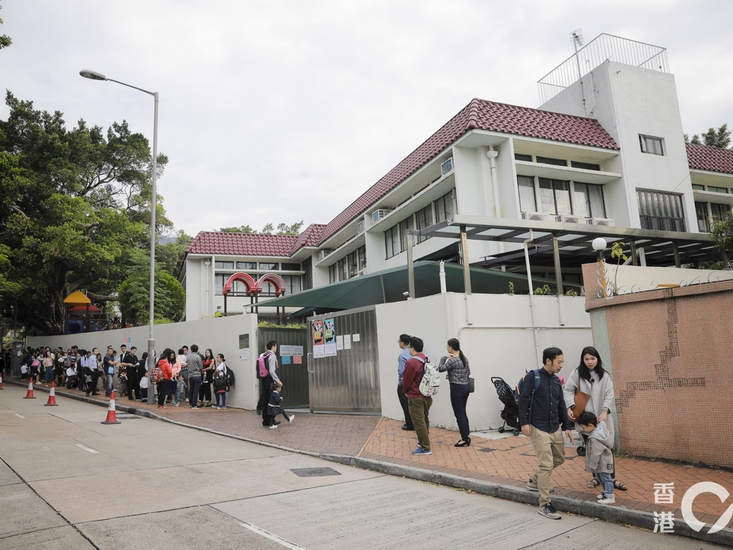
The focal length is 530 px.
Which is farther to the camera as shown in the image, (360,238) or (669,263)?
(360,238)

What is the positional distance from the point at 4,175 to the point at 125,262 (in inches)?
286

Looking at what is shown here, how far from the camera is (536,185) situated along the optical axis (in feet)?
59.8

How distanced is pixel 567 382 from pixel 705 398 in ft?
7.05

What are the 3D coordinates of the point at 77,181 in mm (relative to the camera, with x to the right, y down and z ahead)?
(-16646, -5372, 30202)

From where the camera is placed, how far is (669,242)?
47.7 feet

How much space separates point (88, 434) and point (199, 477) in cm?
501

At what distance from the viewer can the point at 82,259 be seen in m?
27.3

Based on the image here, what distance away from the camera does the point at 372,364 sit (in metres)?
12.5

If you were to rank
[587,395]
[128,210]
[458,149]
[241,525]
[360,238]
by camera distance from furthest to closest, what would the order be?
[128,210]
[360,238]
[458,149]
[587,395]
[241,525]

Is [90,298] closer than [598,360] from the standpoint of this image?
No

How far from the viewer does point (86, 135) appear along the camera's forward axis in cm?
3106

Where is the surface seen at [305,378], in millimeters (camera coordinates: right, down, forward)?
(-1885, 3176, 16258)

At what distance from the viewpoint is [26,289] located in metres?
29.3

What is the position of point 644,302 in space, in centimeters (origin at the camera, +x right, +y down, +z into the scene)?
(412, 41, 796)

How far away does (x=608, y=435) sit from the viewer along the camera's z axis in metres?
5.94

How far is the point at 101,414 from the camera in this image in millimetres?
14732

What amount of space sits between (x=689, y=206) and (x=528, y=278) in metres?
11.8

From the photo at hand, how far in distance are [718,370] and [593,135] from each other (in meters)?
13.6

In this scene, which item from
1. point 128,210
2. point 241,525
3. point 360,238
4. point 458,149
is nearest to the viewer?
point 241,525

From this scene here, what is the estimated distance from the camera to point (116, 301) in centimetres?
3710

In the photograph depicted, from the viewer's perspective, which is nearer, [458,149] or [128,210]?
[458,149]

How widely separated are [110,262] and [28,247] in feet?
13.3
